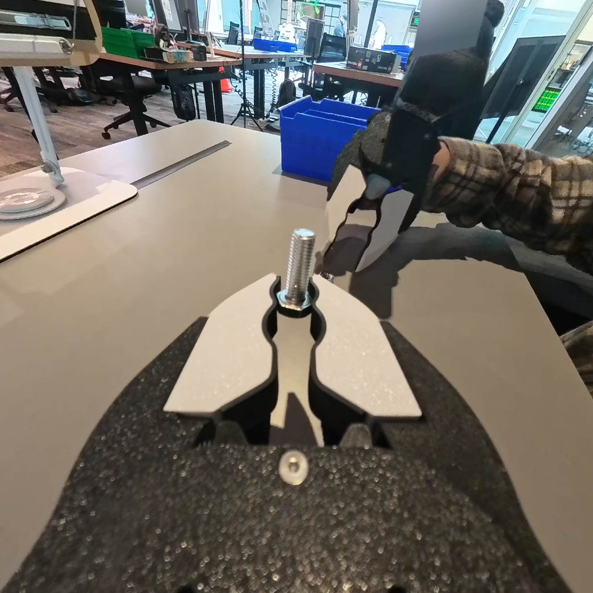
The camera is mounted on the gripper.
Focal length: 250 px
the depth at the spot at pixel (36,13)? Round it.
0.25 m.
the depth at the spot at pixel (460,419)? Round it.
0.06 m.
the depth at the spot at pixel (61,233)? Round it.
0.29 m.
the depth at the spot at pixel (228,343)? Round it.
0.08 m.
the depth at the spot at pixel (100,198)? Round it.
0.35 m.
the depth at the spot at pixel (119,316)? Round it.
0.22 m.
